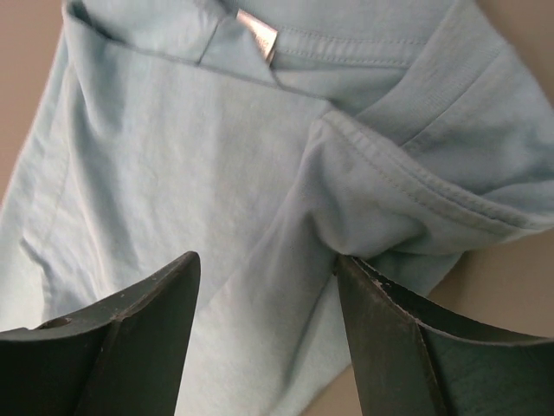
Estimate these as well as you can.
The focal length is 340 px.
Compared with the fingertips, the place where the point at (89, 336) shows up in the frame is lower.
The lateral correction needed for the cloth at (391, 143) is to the right.
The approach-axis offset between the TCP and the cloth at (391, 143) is 0.6 inches.
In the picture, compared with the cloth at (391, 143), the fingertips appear lower.
